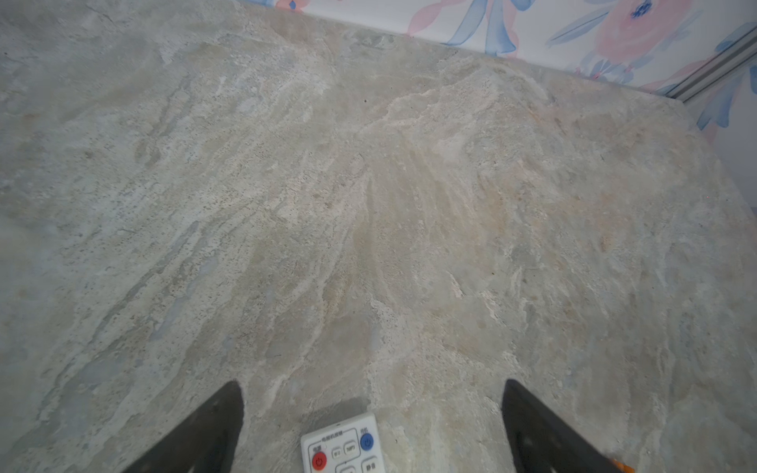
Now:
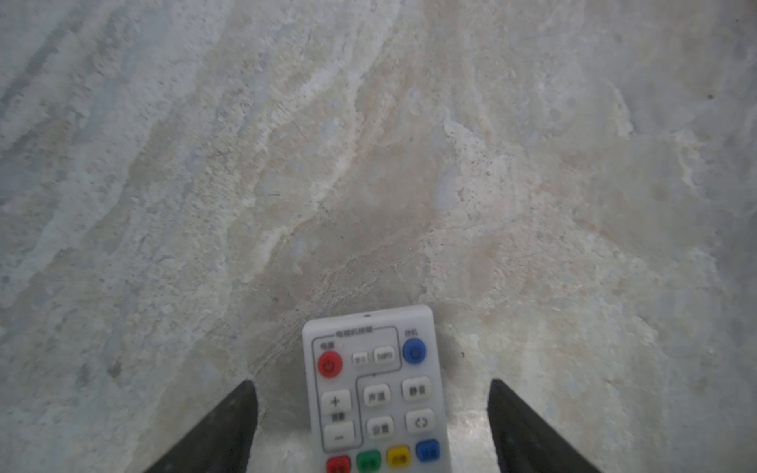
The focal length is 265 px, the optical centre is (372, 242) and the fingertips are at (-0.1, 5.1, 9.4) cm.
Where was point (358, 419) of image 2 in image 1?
out of view
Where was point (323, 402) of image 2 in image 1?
out of view
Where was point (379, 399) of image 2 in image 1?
out of view
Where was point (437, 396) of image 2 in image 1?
[381, 468]
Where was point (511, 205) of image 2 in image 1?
[410, 342]
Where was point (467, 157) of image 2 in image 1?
[384, 318]
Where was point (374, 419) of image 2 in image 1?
out of view
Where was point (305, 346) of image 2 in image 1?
[303, 451]
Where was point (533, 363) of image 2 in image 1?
[436, 438]
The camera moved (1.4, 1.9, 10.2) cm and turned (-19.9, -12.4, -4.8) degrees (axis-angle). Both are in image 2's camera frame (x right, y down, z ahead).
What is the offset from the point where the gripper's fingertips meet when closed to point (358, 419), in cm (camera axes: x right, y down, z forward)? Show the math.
In image 1: out of view, so can't triangulate
Depth ≈ 9.4 cm
Right of the camera ≈ -0.5 cm
Down from the camera ≈ 5.9 cm
Offset = (right, down, depth) − fingertips = (-0.5, 5.9, 9.4) − (-0.1, 5.1, 9.4) = (-0.4, 0.8, 0.0) cm
Would the fingertips close on that exact spot? yes
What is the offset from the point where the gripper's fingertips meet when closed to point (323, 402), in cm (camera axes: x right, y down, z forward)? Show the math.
In image 1: out of view, so can't triangulate
Depth ≈ 9.2 cm
Right of the camera ≈ -1.7 cm
Down from the camera ≈ 5.2 cm
Offset = (right, down, depth) − fingertips = (-1.7, 5.2, 9.2) − (-0.1, 5.1, 9.4) = (-1.6, 0.1, -0.2) cm
Would the fingertips close on that exact spot? yes
